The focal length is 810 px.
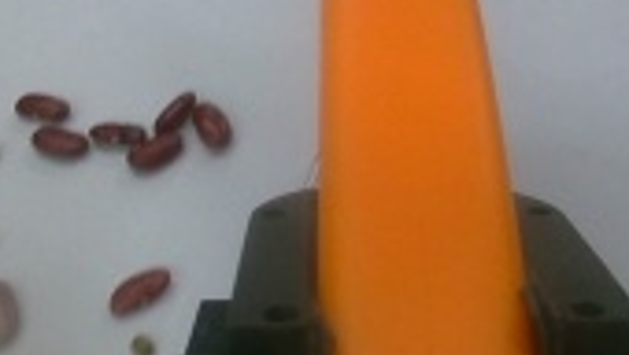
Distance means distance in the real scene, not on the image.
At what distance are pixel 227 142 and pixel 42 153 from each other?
0.051m

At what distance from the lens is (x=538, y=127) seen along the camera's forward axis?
20.8 centimetres

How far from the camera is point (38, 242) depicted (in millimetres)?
201

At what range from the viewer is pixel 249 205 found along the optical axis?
202 millimetres

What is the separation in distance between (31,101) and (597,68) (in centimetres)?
15.7

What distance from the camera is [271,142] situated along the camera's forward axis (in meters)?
0.213

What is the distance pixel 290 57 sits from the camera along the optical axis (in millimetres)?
232

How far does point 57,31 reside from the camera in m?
0.249

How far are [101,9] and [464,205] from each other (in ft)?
0.682

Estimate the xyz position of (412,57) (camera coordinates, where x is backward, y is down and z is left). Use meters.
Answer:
(-0.078, -0.011, -0.009)

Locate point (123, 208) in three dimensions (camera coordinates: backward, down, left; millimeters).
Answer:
(-205, 8, 48)

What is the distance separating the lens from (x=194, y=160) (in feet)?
0.696

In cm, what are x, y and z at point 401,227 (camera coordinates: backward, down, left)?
(-6.9, 0.4, -0.7)

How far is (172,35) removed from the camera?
0.242 m

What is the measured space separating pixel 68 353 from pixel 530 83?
136 mm

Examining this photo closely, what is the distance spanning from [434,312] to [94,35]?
8.01 inches

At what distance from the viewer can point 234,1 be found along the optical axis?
0.249 m
